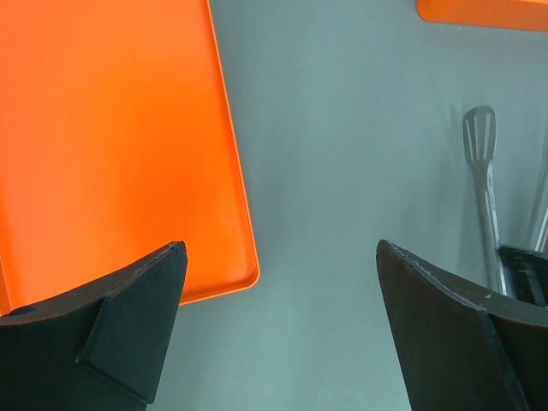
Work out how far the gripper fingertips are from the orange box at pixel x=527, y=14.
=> 40.9 cm in a straight line.
